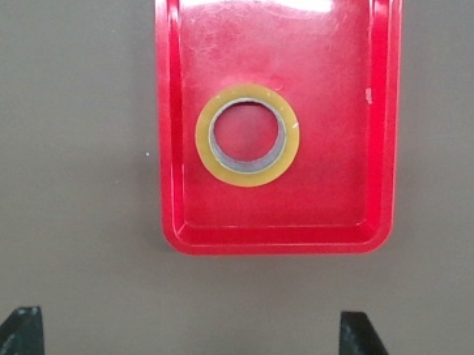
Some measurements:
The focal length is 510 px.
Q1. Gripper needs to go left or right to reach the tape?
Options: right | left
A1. right

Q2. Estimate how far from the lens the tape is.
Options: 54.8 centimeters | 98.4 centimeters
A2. 54.8 centimeters

